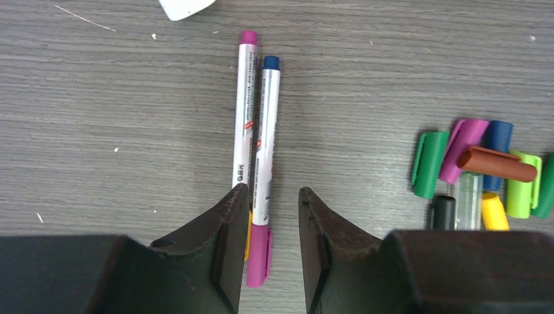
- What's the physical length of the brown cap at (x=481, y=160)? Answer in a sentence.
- I make the brown cap at (x=481, y=160) about 1.6 inches.
